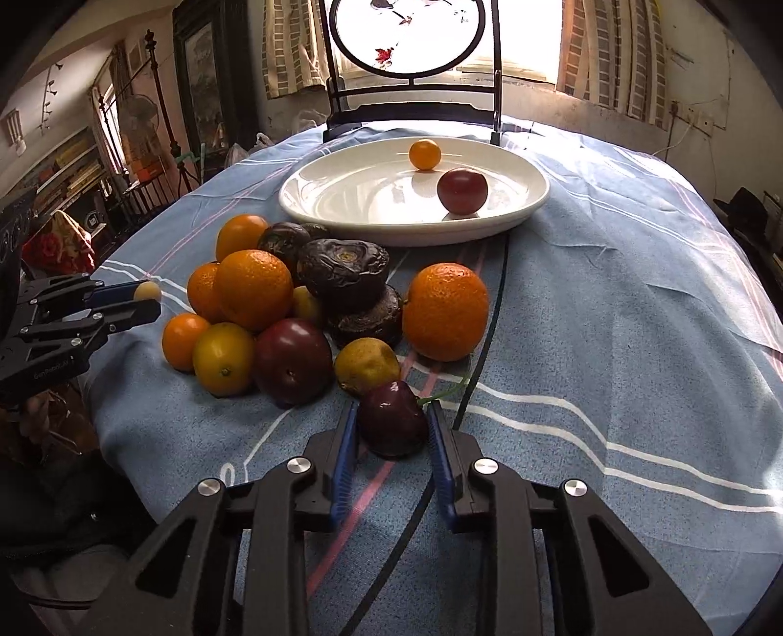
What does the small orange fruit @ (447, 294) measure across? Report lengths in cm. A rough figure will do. approximately 4 cm
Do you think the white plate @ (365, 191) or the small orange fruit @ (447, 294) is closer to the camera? the small orange fruit
